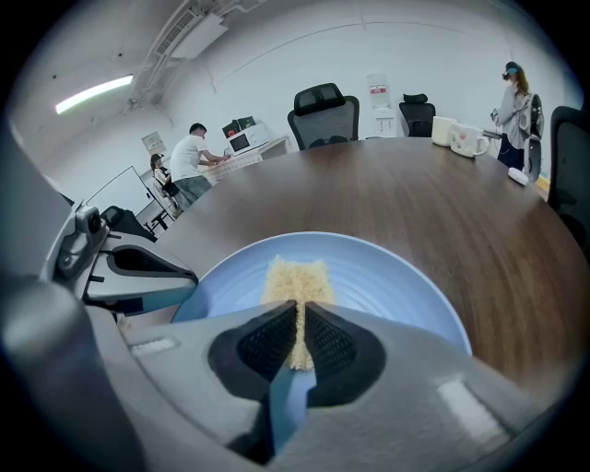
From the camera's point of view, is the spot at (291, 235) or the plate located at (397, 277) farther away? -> spot at (291, 235)
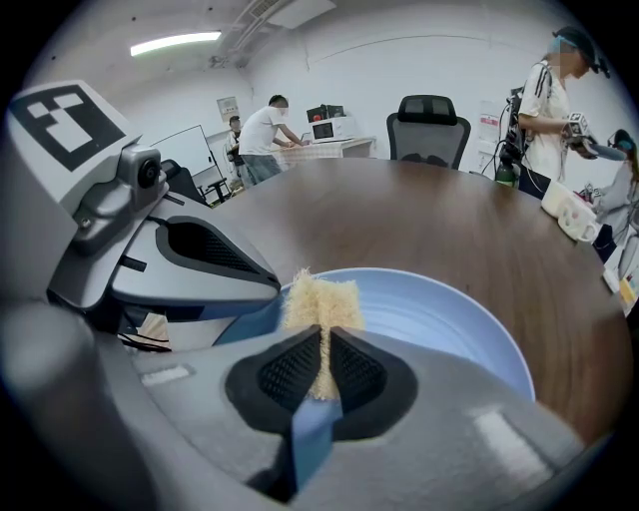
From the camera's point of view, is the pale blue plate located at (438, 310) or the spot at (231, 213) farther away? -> spot at (231, 213)
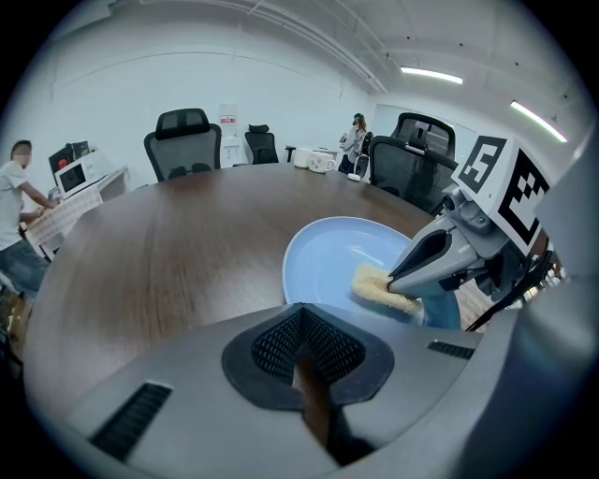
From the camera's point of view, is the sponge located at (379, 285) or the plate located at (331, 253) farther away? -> plate
